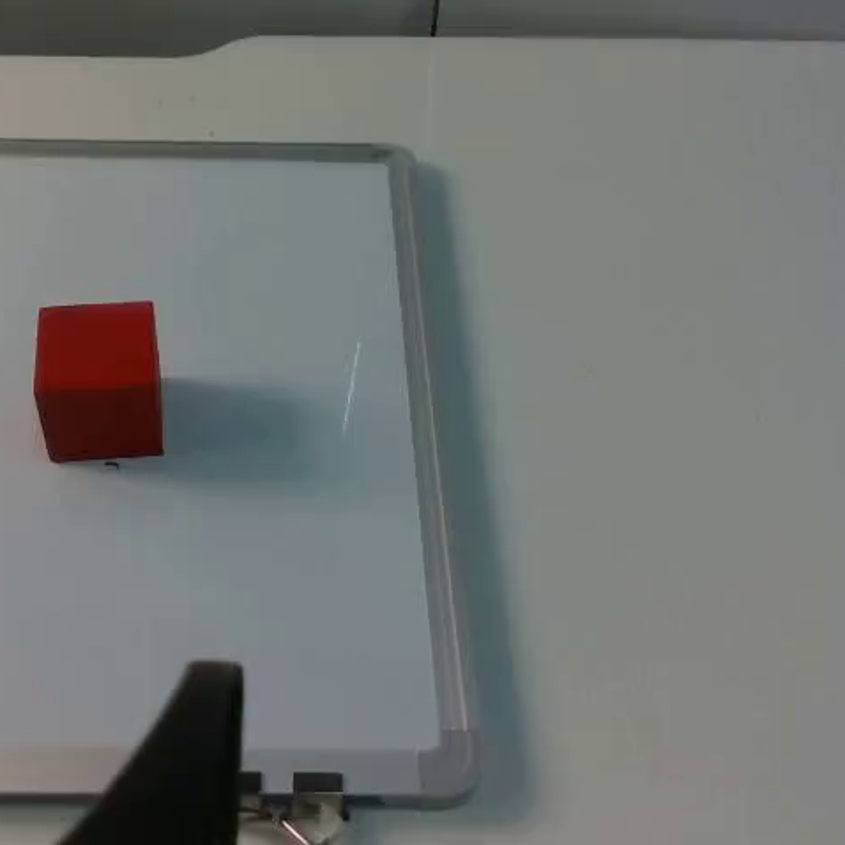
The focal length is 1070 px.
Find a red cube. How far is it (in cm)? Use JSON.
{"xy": [96, 354], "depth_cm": 44.4}
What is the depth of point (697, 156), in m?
0.636
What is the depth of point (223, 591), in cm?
43.5
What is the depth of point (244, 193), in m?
0.602
